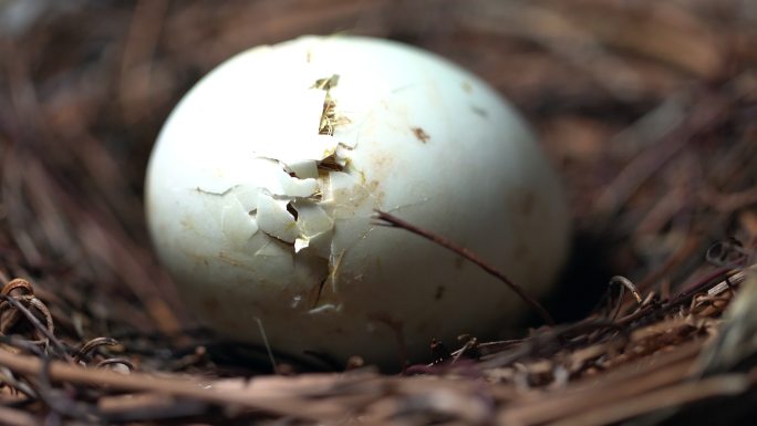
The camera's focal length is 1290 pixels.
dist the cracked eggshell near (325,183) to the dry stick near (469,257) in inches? 0.9 inches.
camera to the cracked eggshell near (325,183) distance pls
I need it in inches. 6.8 inches.
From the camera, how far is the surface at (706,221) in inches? 8.2 inches.
